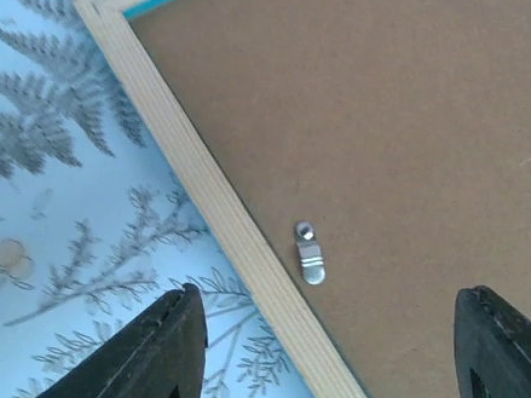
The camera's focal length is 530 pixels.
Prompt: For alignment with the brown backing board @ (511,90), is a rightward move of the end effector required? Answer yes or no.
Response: Yes.

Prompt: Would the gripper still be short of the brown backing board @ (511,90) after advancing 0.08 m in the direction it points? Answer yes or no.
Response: Yes.

